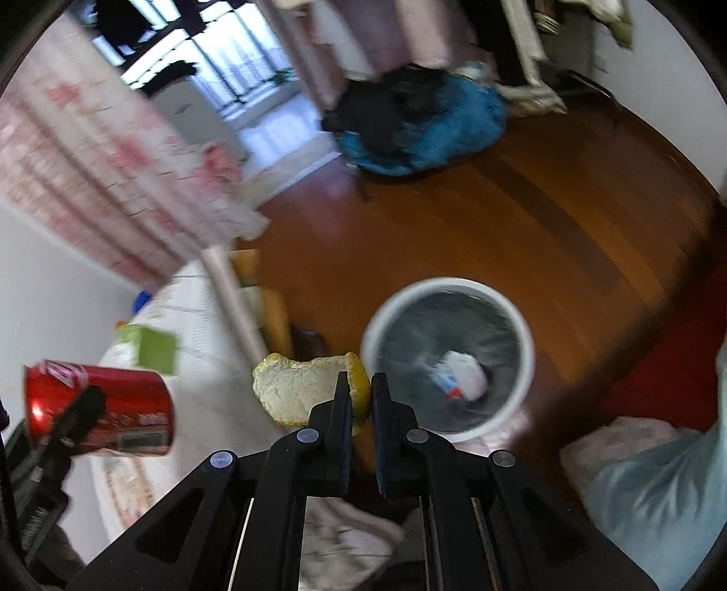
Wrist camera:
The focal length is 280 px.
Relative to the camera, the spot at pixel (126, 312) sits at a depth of 101.6 centimeters.
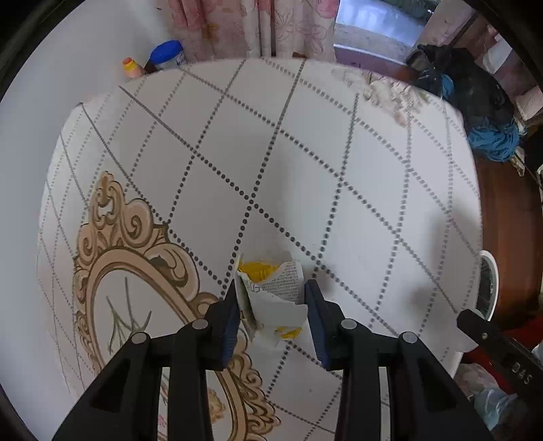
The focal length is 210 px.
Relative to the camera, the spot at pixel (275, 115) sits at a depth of 14.2 centimeters.
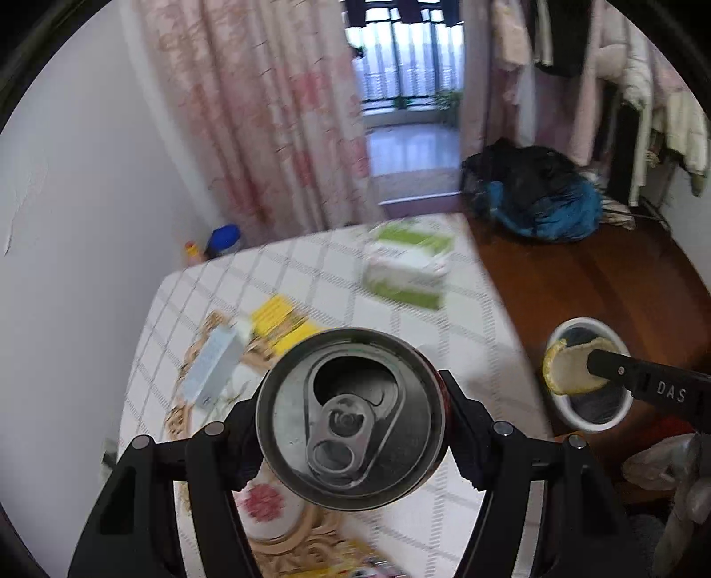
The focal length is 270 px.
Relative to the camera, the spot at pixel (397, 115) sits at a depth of 196.6 centimeters.
